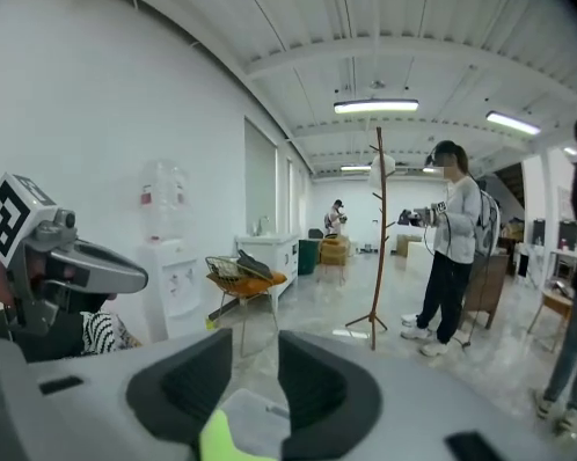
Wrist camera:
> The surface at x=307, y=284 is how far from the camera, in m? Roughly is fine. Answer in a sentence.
Its depth is about 2.72 m.
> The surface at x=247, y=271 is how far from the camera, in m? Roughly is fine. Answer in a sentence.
Its depth is about 1.04 m.
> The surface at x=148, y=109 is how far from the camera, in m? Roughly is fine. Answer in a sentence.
Its depth is about 0.84 m.
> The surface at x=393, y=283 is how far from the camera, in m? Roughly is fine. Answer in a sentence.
Its depth is about 2.80 m.
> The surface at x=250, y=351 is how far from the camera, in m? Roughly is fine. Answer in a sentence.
Its depth is about 1.12 m.
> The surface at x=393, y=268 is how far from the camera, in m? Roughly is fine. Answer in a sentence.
Its depth is about 3.81 m.
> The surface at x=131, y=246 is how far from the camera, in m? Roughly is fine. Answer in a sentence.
I'd say 0.79 m.
